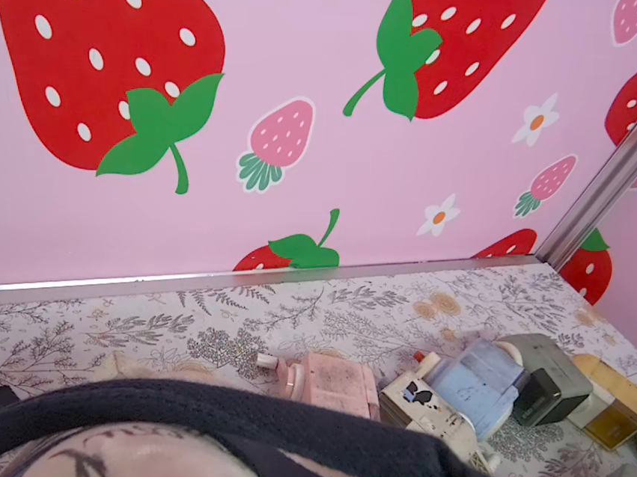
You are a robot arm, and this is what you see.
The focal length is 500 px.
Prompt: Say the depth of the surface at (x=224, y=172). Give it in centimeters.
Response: approx. 48.1 cm

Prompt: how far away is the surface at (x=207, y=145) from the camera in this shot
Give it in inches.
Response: approx. 18.0 in

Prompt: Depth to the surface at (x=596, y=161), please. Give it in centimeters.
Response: approx. 75.8 cm

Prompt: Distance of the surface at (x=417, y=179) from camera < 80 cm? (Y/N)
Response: Y

